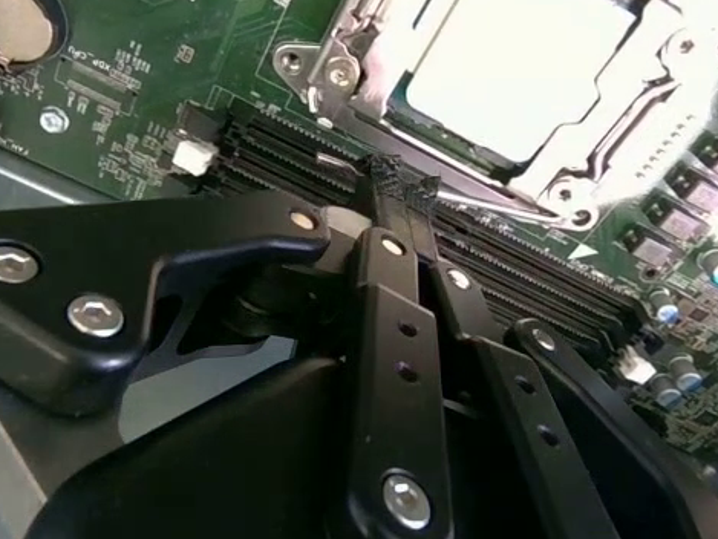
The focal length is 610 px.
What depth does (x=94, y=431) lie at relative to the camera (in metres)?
0.071

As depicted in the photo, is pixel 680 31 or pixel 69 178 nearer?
pixel 680 31

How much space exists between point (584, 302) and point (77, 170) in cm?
15.9

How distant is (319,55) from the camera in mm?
149

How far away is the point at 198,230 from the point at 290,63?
0.254ft

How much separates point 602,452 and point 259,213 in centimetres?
7.0

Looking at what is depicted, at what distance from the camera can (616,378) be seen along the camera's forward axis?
0.195 metres

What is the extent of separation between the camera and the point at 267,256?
103 mm

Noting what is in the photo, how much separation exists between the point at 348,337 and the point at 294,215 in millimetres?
31

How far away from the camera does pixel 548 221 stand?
178 mm

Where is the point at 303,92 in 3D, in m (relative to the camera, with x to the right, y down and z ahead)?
(-0.014, -0.046, 0.157)

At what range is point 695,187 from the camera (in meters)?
0.165

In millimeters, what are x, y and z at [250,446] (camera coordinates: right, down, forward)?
(-13, 20, 70)

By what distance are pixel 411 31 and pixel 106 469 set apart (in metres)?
0.119

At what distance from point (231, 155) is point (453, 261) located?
73 mm

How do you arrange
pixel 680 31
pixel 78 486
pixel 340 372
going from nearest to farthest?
pixel 78 486 < pixel 340 372 < pixel 680 31

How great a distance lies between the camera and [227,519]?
6.1 centimetres

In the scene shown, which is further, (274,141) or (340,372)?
(274,141)

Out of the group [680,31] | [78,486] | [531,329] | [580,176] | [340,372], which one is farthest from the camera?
[580,176]

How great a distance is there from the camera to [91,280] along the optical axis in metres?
0.076

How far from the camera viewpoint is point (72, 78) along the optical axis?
15.9 centimetres

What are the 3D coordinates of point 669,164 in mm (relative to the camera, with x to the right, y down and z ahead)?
(86, -29, 169)

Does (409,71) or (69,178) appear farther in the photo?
(69,178)
